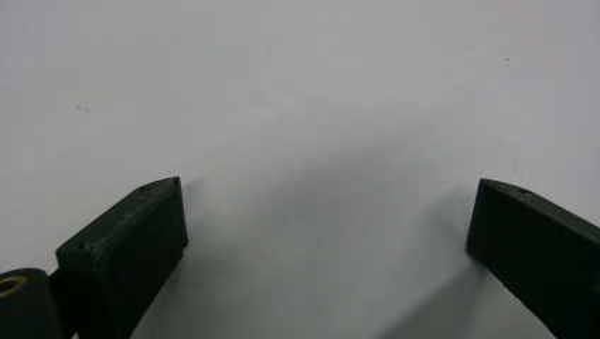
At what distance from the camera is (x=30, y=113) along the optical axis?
128mm

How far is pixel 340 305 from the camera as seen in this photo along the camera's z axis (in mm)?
95

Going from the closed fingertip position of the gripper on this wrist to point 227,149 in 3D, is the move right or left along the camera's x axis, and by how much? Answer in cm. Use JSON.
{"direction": "left", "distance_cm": 3.8}

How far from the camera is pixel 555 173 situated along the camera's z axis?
11.4 centimetres

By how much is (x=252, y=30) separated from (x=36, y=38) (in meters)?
0.105

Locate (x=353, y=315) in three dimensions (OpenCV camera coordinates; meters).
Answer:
(0.016, 0.045, 0.094)

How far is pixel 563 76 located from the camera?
133 mm

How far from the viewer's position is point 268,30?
148mm

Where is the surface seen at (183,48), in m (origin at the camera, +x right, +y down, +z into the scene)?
(-0.055, -0.057, 0.143)

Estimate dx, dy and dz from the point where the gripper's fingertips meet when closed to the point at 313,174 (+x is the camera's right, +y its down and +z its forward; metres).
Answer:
(-0.005, -0.006, 0.001)

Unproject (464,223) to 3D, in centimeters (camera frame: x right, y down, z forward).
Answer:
(5.7, 1.9, 10.7)

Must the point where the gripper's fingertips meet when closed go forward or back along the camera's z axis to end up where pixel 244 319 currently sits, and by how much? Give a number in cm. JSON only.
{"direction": "back", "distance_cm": 2.0}

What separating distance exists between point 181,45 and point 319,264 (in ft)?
0.384

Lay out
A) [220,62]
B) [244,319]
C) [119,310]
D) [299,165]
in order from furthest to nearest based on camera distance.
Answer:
[220,62], [299,165], [244,319], [119,310]

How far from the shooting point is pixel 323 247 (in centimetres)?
10.3

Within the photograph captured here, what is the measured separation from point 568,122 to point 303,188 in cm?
11.1

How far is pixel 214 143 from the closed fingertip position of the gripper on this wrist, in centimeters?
4.7

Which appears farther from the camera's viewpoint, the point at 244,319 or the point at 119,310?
the point at 244,319

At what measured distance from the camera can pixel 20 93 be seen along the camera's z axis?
13.3cm

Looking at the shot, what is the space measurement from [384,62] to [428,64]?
20 millimetres

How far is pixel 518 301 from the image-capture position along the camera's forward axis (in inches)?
3.27

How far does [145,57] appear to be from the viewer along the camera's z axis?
0.141 meters

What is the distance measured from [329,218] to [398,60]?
0.266 feet

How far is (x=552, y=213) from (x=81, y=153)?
152mm

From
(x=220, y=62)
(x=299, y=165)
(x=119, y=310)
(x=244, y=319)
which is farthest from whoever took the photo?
(x=220, y=62)

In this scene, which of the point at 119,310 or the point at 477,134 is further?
the point at 477,134

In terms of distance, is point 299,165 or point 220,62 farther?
point 220,62
